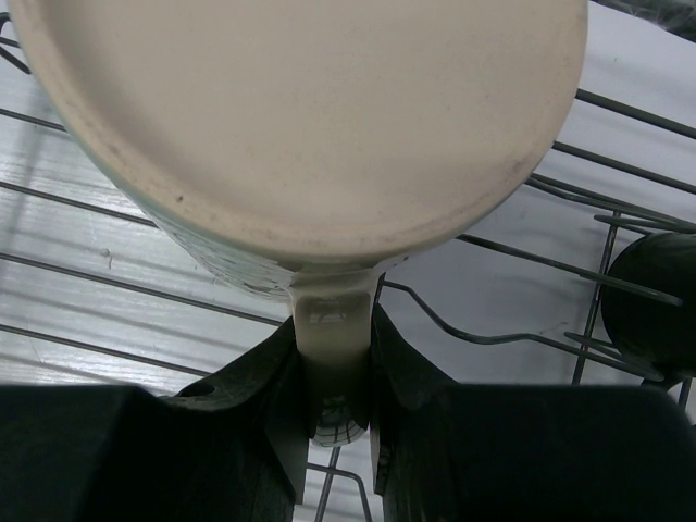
Q: Depth order question: does the cream patterned mug at <305, 120> come after the surface at <300, 343> going away from the camera? (Y/N)
A: N.
Q: Next: depth of the surface at <73, 338> minus depth of the surface at <334, 389>. Use cm.
A: The surface at <73, 338> is 10.2 centimetres farther back.
Q: Say how far the cream patterned mug at <305, 120> is from the surface at <73, 338>. Use cm.
A: That's roughly 20.6 centimetres.
